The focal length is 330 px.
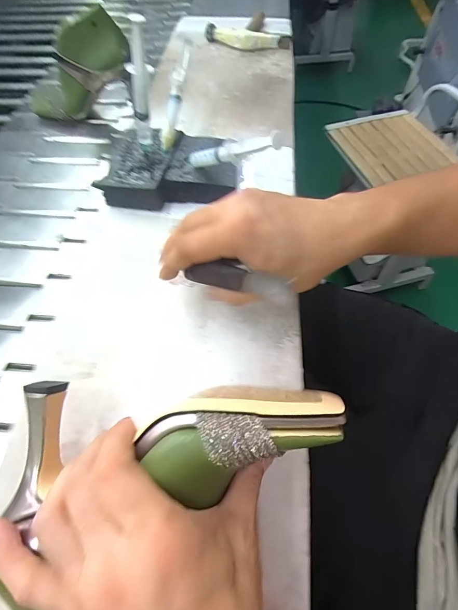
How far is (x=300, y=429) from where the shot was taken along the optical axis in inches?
7.15

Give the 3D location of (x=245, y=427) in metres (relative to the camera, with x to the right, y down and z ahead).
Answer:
(0.009, 0.066, 0.177)

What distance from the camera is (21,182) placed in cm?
54.7

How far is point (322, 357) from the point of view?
462 millimetres

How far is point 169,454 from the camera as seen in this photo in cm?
17.3

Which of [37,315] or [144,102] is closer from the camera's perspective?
[144,102]

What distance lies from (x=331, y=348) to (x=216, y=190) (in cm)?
27.0

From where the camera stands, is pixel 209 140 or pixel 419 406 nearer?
pixel 419 406

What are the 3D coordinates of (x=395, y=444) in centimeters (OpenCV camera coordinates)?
(18.7, 15.7, 36.8)

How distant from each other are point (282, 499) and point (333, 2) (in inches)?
99.34

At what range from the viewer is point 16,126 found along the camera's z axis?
24.91 inches

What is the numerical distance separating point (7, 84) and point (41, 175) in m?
0.370

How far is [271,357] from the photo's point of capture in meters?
0.312

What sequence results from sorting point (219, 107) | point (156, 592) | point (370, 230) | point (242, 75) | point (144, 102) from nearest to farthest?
point (156, 592) < point (370, 230) < point (144, 102) < point (219, 107) < point (242, 75)

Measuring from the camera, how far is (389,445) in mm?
370

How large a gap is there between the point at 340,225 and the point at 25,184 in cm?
53.5

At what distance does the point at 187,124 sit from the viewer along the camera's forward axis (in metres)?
0.514

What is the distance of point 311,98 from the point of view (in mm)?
1914

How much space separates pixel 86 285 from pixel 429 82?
5.213 ft

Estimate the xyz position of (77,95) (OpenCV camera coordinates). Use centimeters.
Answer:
(-27.4, -38.0, 59.7)

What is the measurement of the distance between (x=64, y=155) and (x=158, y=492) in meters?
0.618

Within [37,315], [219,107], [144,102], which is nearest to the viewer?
[144,102]

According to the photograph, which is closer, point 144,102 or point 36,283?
point 144,102
